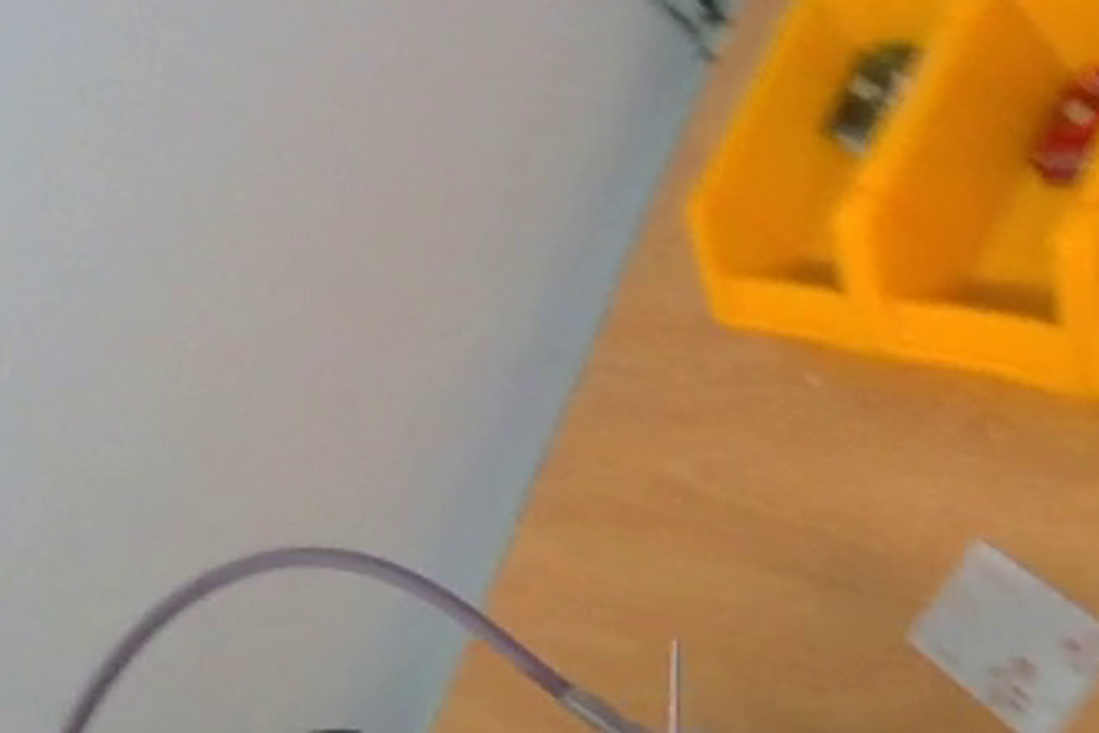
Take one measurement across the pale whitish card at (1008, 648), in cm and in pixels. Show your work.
Physical size ≈ 5.2 cm
Opposite edges: (975, 691), (1055, 590)
Size in pixels = √((1055 - 975)² + (691 - 590)²) = 129 px
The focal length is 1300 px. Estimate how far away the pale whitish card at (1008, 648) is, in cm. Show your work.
Distance from the camera = focal length · physical size / size in pixels = 1300 · 5.2 / 129 = 52.4 cm
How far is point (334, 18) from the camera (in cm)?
76.0
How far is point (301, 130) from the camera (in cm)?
75.7
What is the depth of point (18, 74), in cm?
65.6
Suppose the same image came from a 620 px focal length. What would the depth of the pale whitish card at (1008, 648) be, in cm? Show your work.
Distance from the camera = focal length · physical size / size in pixels = 620 · 5.2 / 129 = 25.0 cm
